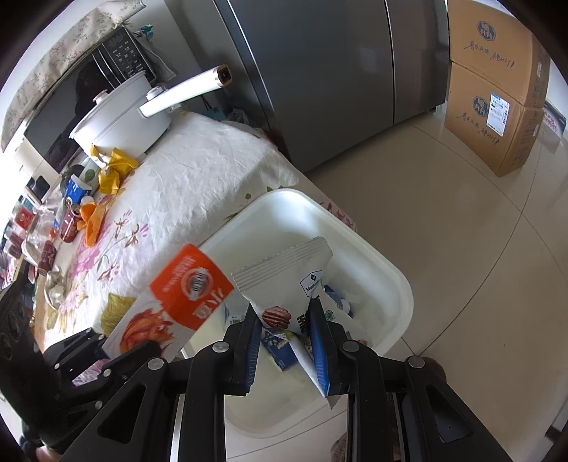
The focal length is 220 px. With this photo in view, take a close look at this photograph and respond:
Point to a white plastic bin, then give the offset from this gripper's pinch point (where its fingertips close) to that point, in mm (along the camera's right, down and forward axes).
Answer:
[394, 281], offset (99, -8, 53)

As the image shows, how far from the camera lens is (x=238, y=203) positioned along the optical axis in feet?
0.811

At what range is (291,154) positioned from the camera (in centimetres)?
49.2

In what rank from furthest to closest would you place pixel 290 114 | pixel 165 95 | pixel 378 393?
1. pixel 290 114
2. pixel 165 95
3. pixel 378 393

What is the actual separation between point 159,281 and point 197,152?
22.9 cm

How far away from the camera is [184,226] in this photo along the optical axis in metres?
0.221

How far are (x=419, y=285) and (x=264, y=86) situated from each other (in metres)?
0.520

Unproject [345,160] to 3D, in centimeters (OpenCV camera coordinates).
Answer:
(18.1, -27.1, 60.8)

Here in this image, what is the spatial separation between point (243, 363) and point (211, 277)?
106mm

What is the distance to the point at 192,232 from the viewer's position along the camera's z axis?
228 mm

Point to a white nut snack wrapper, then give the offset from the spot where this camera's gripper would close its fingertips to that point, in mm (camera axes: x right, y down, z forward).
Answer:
(288, 277), offset (0, -23, -19)

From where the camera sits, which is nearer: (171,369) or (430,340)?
(171,369)

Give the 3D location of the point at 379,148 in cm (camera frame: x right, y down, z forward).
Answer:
(30.1, -32.5, 60.1)

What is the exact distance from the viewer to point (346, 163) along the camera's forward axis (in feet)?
1.978

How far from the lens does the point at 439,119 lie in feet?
2.026

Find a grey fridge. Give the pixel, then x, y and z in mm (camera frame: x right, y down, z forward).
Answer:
(320, 71), at (74, -386, 352)

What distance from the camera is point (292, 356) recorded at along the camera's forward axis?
1.270 feet

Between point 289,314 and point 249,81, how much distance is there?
0.496 m

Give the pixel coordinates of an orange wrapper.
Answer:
(91, 220)

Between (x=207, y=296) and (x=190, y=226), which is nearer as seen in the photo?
(x=207, y=296)

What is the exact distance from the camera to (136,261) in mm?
214
